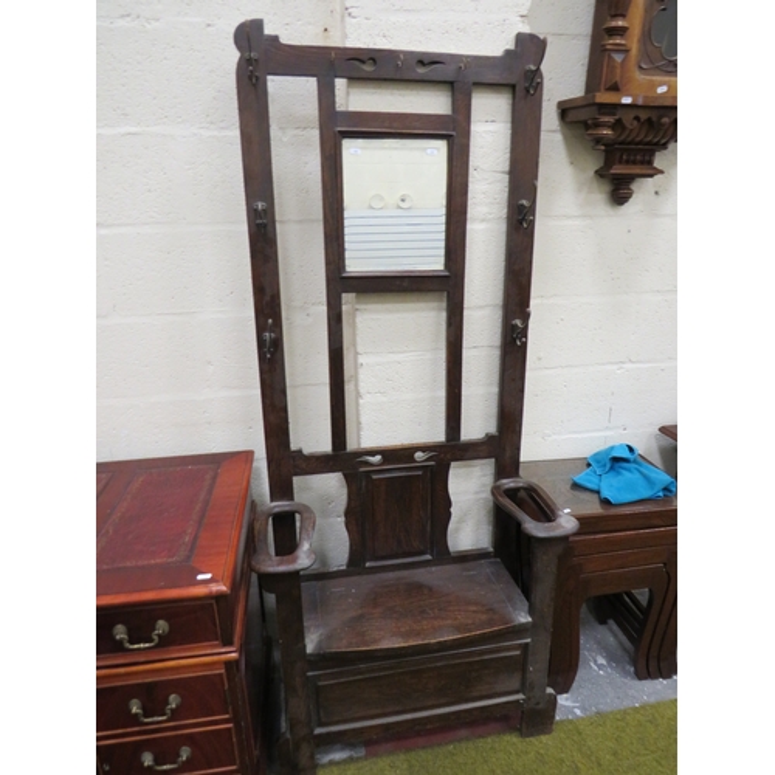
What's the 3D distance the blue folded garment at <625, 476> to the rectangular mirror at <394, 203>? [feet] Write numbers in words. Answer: Three feet
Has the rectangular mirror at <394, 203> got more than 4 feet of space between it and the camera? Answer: Yes
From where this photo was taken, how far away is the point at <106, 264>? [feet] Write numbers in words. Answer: Six feet
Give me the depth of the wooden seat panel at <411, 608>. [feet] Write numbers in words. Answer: Six feet
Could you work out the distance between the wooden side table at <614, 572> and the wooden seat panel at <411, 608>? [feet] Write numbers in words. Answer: Two feet
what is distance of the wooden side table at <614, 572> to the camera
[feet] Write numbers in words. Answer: Six feet
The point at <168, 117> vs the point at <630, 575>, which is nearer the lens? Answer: The point at <168, 117>
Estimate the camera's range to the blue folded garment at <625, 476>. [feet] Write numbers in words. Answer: Six feet
